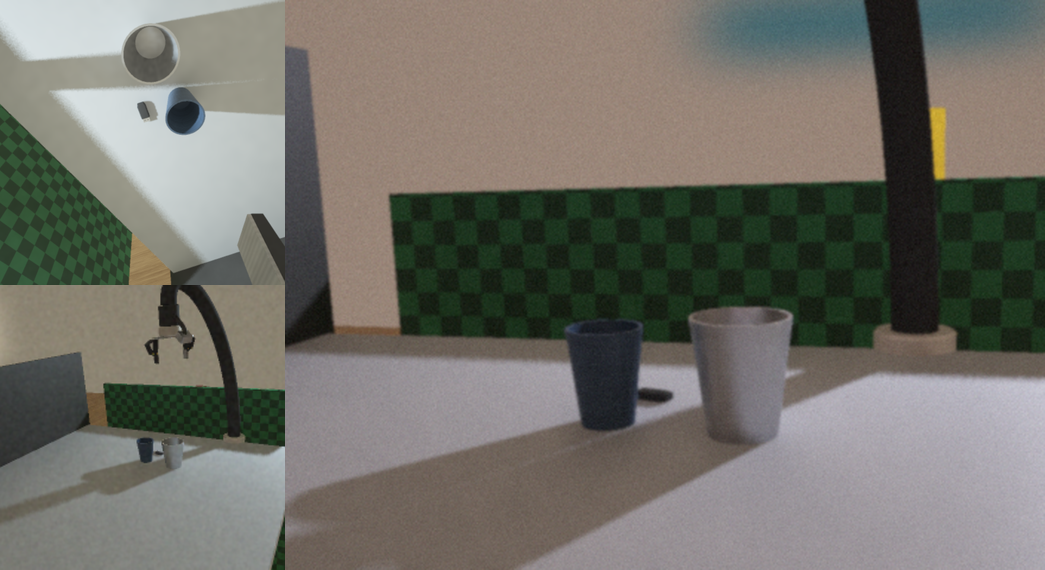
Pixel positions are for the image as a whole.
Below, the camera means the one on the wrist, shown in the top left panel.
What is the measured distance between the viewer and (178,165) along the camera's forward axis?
562 mm

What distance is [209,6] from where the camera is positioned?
0.390m

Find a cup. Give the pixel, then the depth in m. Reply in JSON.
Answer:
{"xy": [150, 53], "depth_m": 0.427}

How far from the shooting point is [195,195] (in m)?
0.612

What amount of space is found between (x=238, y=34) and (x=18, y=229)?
2.143ft

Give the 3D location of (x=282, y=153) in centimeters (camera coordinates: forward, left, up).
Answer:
(53.8, -30.7, -2.4)

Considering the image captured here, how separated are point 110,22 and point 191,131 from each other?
229mm

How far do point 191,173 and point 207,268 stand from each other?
0.365 m

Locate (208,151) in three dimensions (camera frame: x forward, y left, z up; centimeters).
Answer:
(54.0, -14.6, -2.0)

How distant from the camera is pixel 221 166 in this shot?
56.1 centimetres

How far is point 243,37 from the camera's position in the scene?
0.414 meters

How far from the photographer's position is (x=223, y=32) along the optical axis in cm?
41.0

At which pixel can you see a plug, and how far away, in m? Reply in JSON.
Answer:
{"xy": [143, 111], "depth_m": 0.483}

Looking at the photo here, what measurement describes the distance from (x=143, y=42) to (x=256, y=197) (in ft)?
1.513

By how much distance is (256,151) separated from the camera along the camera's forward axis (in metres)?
0.537

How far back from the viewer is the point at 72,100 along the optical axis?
1.582 feet
